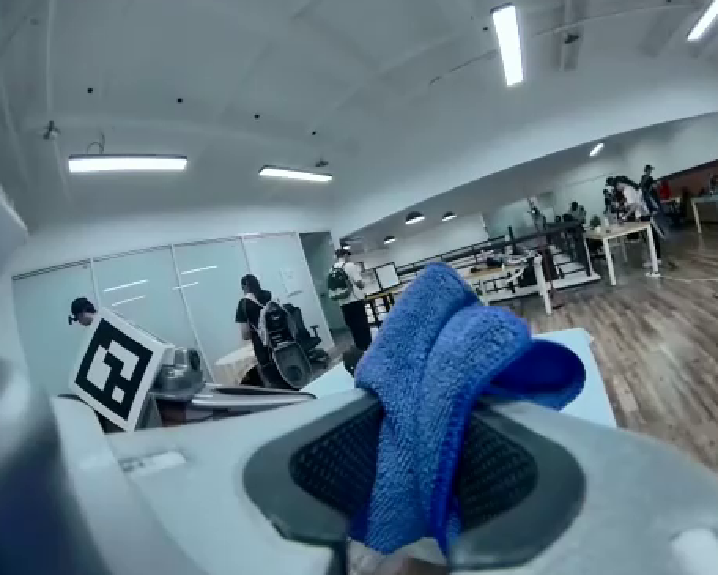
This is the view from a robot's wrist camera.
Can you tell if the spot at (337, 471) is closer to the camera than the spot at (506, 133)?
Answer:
yes
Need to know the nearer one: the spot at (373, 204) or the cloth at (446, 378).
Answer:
cloth at (446, 378)
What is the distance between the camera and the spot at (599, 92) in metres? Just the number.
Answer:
1.65
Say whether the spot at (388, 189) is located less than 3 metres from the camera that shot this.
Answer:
no
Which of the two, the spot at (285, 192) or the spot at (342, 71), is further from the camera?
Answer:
spot at (285, 192)
